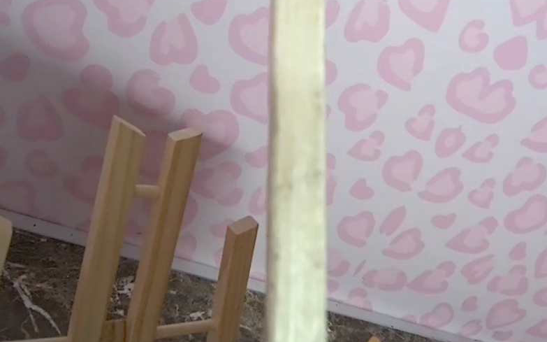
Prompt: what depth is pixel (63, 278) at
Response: Pixel (63, 278) sits about 578 mm away.

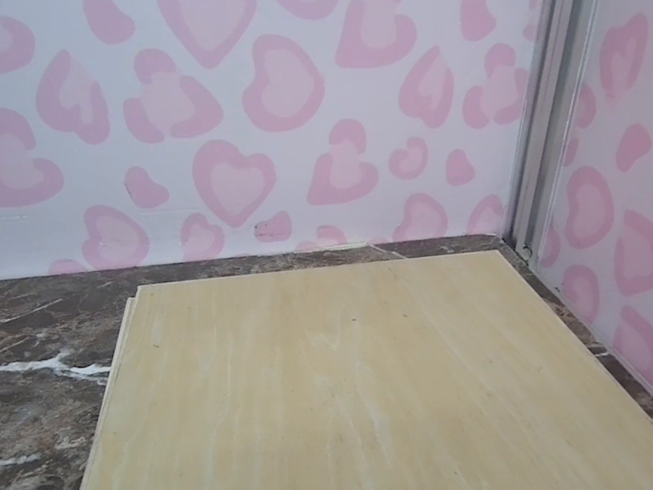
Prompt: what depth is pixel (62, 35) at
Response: Pixel (62, 35) sits about 416 mm away.

